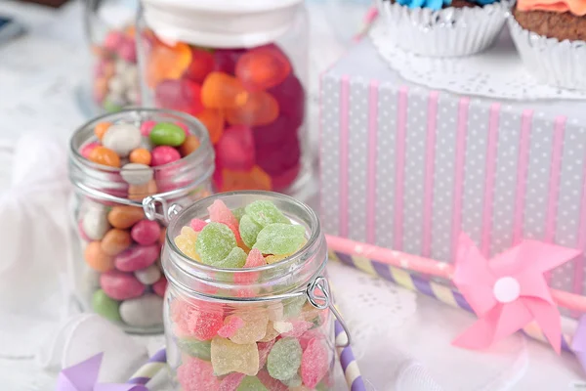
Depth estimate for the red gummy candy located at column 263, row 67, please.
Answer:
~62.7 centimeters.
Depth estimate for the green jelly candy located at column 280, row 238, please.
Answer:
~48.3 centimeters.
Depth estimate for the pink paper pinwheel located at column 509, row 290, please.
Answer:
~55.0 centimeters.
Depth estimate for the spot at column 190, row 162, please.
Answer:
~55.8 centimeters.
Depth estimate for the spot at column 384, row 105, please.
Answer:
~58.9 centimeters.
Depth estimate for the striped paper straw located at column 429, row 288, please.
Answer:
~58.2 centimeters.
